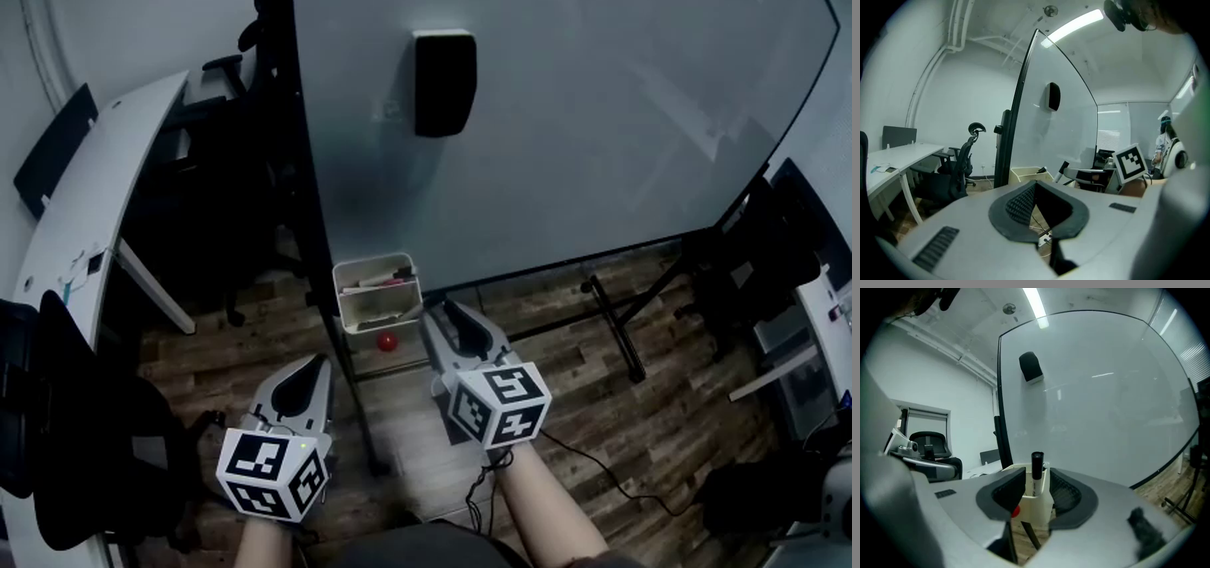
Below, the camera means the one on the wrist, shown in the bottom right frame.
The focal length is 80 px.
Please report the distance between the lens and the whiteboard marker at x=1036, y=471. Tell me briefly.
10.1 cm from the camera.
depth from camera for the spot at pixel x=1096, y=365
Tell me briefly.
I'd say 17.6 cm.
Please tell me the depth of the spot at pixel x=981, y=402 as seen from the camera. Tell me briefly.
183.1 cm from the camera.
